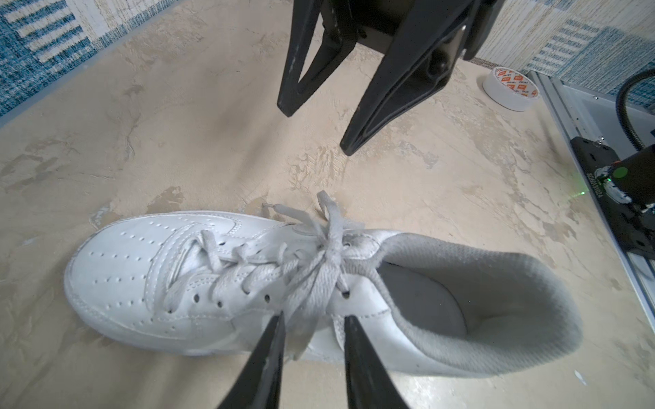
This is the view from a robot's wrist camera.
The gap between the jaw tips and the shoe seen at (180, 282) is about 7.5 centimetres.
